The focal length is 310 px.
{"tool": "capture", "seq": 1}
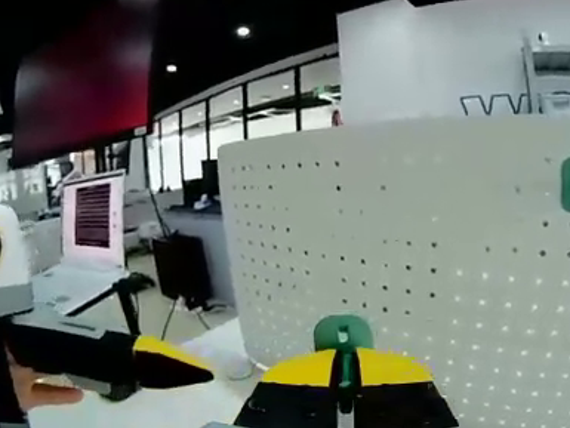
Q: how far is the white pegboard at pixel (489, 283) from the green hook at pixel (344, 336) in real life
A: 18.8 cm.
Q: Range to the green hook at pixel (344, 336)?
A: 12.4 cm.
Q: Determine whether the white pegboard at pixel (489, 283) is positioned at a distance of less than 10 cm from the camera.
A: No.
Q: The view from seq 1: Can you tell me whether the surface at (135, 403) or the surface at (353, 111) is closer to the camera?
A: The surface at (135, 403).
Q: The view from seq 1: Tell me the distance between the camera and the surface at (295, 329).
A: 41.3 cm.
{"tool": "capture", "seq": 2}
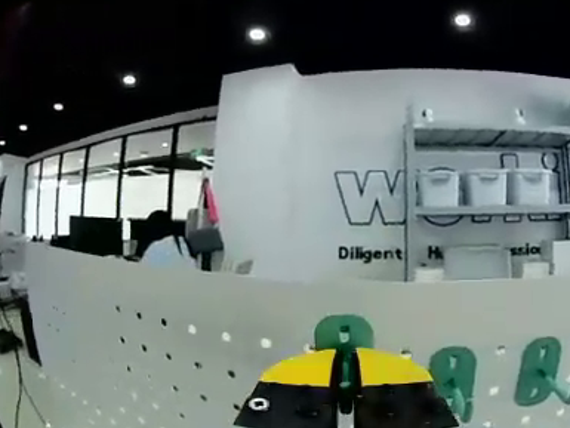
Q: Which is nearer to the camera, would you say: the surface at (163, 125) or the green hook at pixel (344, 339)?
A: The green hook at pixel (344, 339).
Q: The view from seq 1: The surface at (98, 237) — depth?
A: 71.0 cm.
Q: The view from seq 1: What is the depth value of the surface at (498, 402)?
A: 23.0 cm.
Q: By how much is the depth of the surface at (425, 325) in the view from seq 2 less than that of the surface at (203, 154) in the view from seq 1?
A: 535.4 cm.
